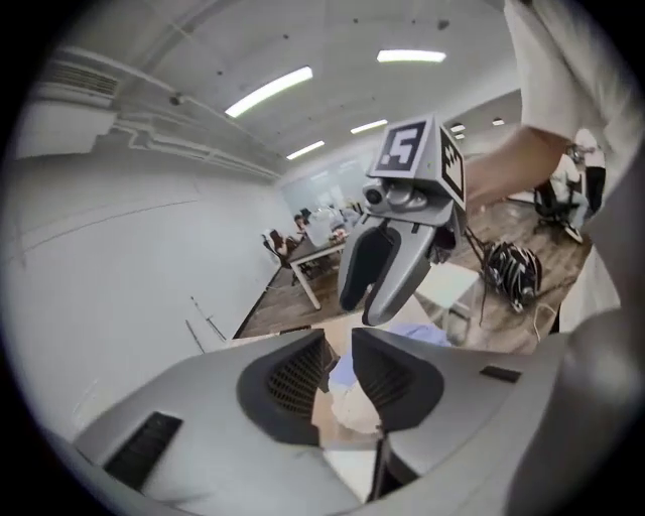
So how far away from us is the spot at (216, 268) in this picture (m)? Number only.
1.886
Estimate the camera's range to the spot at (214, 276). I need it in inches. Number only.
71.5
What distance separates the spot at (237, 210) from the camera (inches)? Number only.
106.1
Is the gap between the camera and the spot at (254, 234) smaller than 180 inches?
Yes.
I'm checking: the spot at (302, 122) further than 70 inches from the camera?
Yes.
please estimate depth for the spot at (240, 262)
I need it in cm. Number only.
239.3
